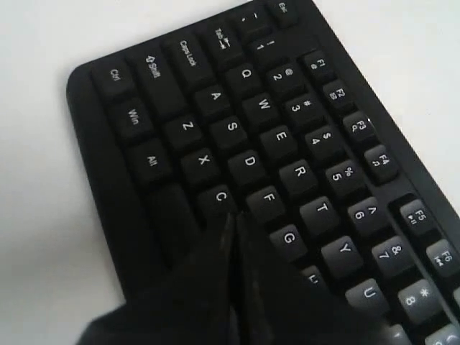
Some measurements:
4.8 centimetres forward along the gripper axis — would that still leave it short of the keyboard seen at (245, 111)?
yep
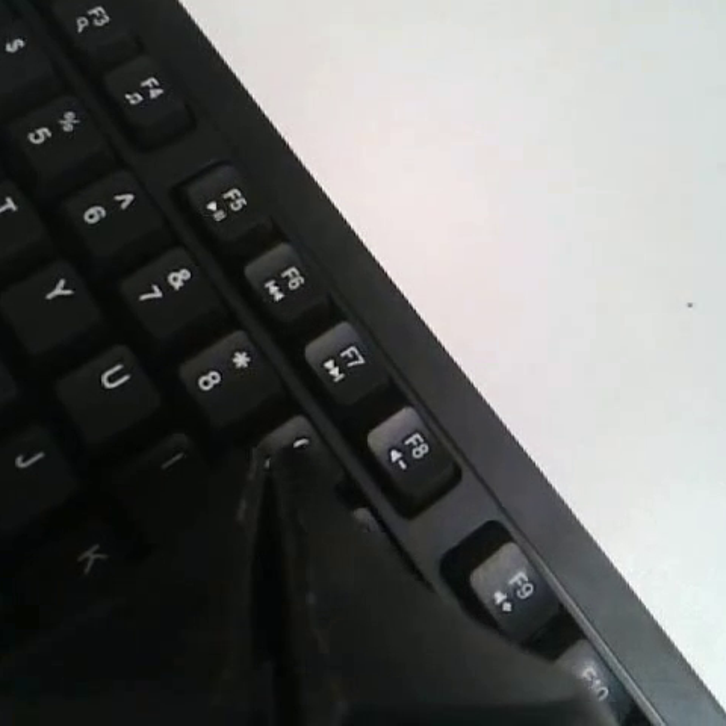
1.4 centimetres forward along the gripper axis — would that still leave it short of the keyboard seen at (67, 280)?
yep
